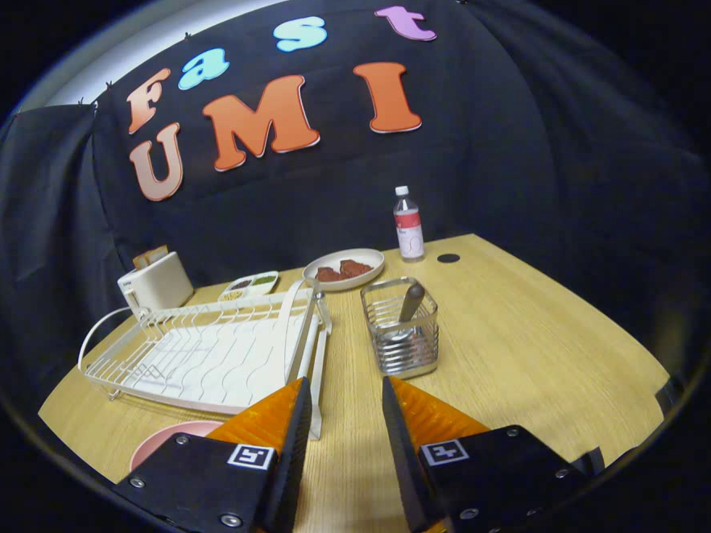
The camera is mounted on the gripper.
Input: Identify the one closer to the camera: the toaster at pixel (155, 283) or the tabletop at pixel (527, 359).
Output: tabletop
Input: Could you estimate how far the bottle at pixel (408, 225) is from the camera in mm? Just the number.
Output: 542
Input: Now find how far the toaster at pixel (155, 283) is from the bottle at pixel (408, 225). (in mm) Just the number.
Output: 617
